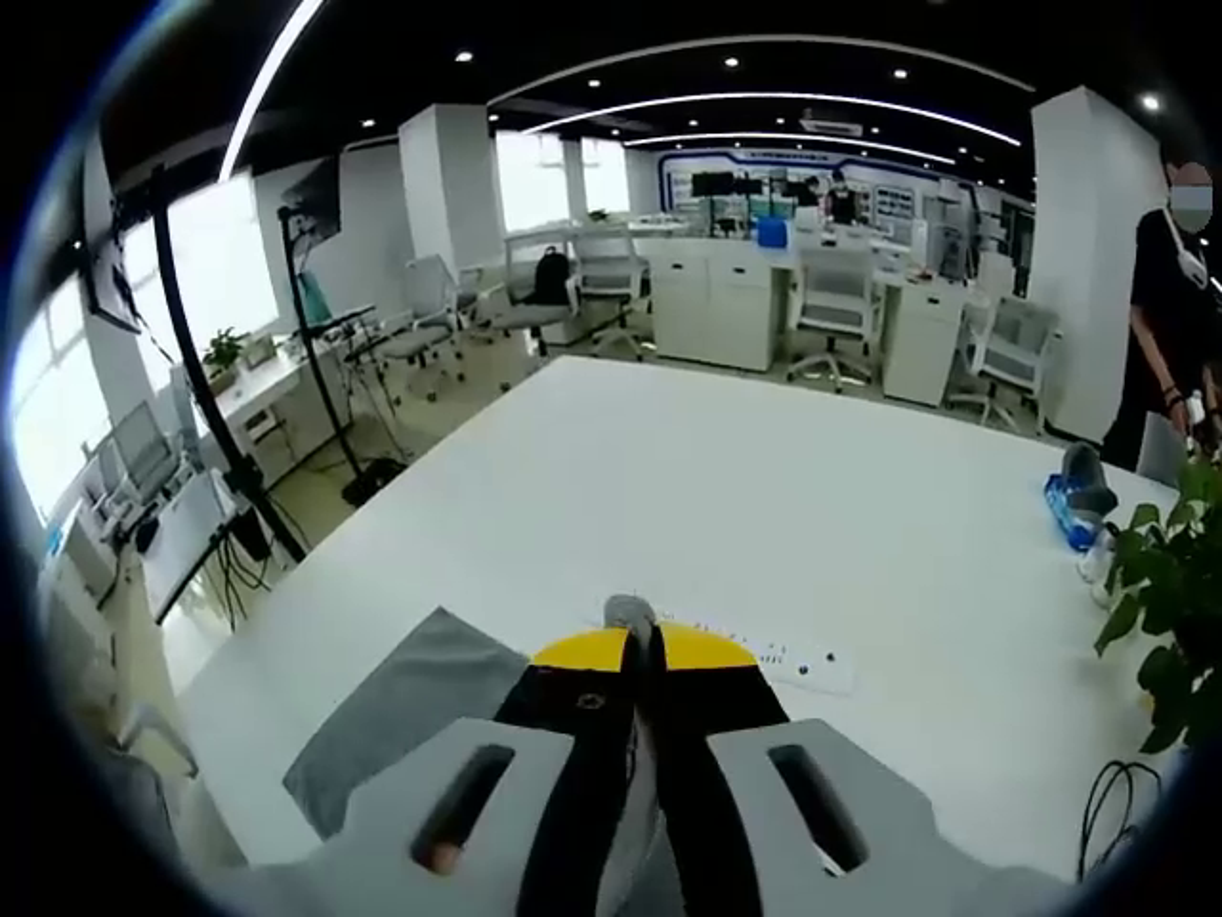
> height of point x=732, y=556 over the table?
0.0in.
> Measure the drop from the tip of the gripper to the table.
10.4in.
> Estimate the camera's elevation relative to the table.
15.1in.
